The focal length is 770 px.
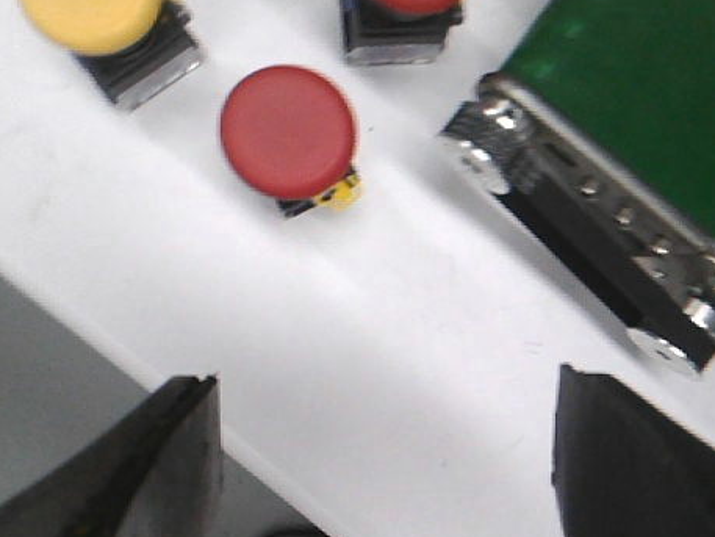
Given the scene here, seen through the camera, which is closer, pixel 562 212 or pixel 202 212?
pixel 562 212

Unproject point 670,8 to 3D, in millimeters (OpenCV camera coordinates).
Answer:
(94, -78, 227)

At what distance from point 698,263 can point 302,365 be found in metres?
0.141

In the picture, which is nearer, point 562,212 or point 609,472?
point 609,472

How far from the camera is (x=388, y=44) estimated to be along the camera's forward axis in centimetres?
26.4

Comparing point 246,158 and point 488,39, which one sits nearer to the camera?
point 246,158

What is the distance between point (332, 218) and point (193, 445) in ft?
0.614

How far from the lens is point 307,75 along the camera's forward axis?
0.703 feet

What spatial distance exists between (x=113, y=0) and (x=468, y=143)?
105mm

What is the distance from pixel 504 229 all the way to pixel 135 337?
142 millimetres

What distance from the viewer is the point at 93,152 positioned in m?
0.281

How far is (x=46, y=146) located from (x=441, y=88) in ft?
0.479

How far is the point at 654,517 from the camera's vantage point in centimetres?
8.9

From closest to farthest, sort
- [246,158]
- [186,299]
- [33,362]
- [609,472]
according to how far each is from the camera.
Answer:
[609,472]
[246,158]
[186,299]
[33,362]

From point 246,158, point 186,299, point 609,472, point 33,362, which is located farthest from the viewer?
point 33,362

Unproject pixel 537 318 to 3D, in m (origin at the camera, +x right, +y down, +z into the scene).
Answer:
(0.069, 0.019, 0.293)

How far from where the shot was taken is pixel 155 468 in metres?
0.091

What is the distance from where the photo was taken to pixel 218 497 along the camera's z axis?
0.121 m

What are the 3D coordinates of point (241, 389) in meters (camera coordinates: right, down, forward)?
(-0.042, 0.044, 0.284)

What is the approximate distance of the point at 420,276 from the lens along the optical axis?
11.41 inches

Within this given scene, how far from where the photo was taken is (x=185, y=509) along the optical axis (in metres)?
0.104

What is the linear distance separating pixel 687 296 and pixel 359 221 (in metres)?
0.119

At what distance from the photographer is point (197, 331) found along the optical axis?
0.283 meters
